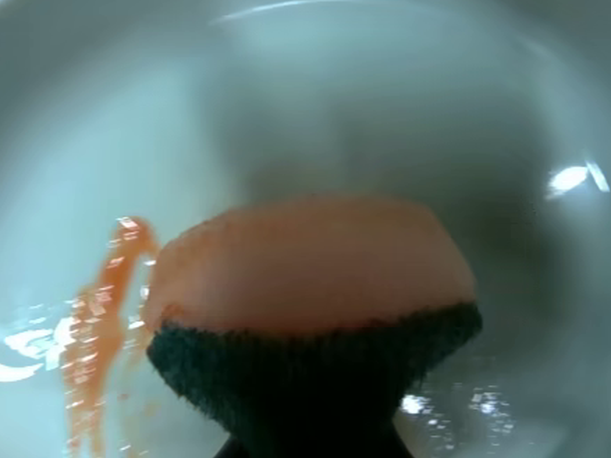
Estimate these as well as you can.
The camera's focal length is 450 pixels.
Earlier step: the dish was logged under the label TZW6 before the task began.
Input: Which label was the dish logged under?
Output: TZW6
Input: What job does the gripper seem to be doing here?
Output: Wiping sauce off a white dish
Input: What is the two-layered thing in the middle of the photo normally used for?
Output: Scrubbing and washing dishes
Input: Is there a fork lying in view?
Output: No, there is no fork in view.
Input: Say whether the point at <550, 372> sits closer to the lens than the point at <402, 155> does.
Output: No
